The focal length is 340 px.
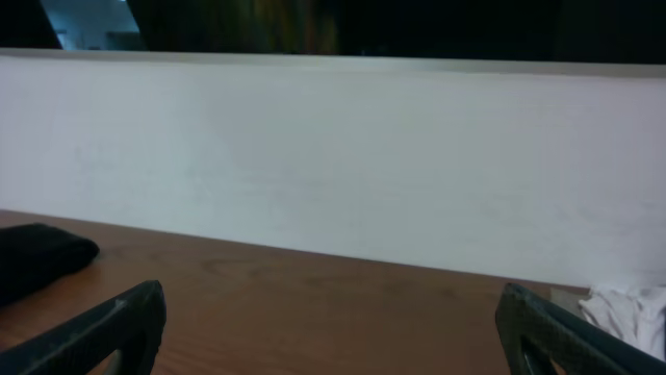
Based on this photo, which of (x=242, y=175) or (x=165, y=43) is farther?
(x=165, y=43)

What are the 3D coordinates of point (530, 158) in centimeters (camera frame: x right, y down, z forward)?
(33.3, -4.5, 55.7)

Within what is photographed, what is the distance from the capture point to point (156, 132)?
26.99 inches

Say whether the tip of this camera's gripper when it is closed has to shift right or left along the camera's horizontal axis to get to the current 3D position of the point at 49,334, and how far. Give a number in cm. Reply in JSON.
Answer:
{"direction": "left", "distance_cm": 5.3}

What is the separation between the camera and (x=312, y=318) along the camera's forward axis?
484mm

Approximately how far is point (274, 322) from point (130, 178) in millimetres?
484

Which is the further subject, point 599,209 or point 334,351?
point 599,209

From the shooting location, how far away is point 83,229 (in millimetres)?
732

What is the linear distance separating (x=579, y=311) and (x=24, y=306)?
81.5 centimetres

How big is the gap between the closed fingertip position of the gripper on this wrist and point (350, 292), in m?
0.479

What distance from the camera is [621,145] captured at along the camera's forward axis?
1.724 feet

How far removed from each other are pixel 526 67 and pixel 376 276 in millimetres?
432

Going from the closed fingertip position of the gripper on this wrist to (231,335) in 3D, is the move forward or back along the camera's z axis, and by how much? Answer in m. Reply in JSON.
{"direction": "forward", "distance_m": 0.347}

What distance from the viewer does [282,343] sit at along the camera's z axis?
434 mm

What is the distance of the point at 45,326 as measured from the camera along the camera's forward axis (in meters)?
0.440

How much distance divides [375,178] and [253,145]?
24.1 cm

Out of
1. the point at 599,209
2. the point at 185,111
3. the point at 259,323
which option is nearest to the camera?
the point at 259,323

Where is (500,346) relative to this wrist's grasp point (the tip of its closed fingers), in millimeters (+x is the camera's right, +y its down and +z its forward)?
(227, 178, 351)

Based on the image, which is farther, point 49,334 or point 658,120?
point 658,120

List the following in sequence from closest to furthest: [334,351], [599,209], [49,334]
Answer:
[49,334]
[334,351]
[599,209]

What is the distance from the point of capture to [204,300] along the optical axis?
510 millimetres

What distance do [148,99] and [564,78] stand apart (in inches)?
29.19

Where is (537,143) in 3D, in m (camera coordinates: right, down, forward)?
(0.340, -0.070, 0.549)

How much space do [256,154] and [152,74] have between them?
258mm

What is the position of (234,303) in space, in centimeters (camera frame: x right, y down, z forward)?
(-14.4, 17.7, 50.8)

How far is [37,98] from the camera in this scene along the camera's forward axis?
0.724 metres

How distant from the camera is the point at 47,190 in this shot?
2.578ft
